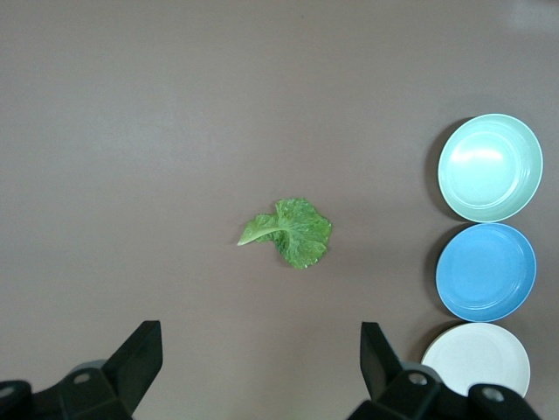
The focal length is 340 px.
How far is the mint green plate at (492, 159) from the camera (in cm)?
62.6
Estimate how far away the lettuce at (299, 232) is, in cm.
63.9
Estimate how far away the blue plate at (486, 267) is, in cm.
67.7
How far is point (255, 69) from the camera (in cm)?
59.8
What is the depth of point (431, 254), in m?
0.66
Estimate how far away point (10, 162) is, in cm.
60.1
